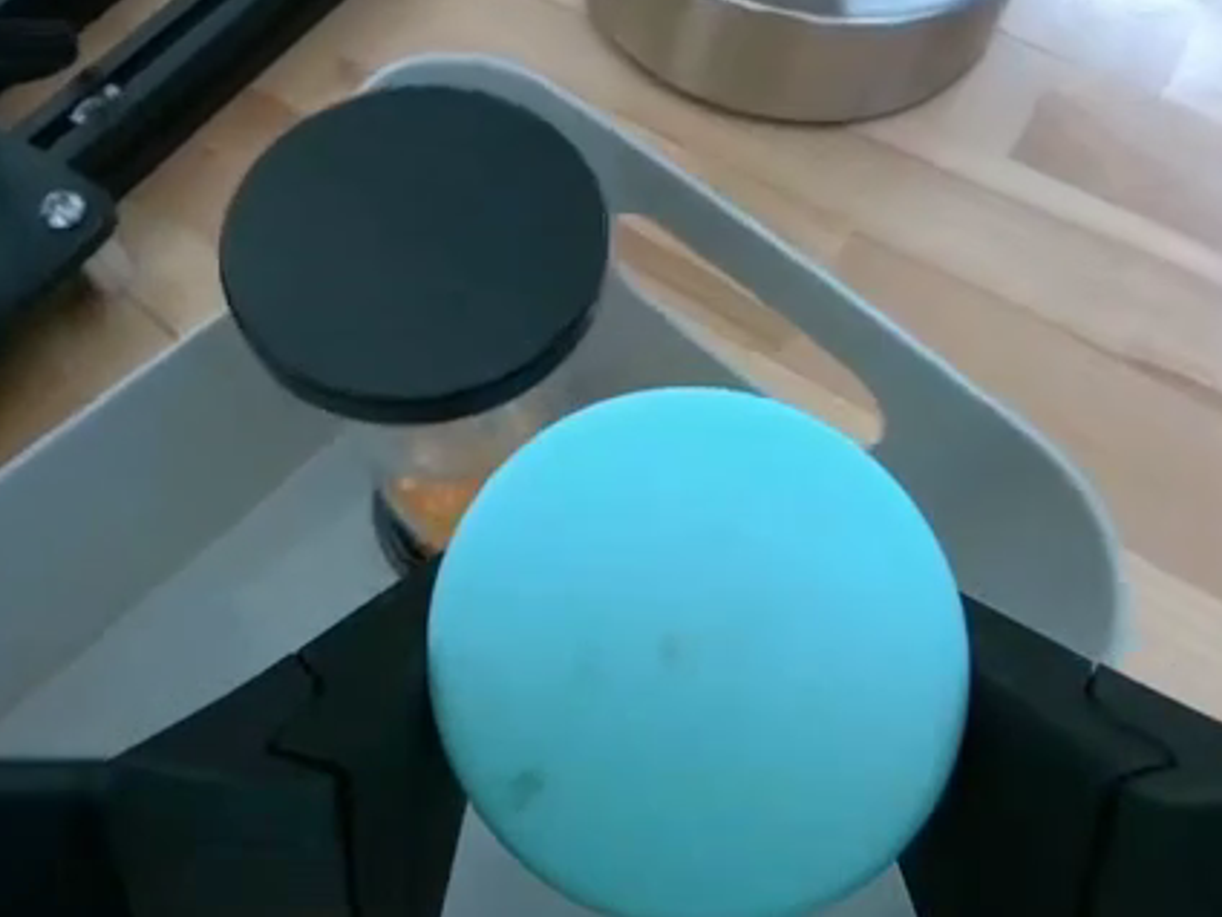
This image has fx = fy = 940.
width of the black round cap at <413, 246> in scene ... 0.046 meters
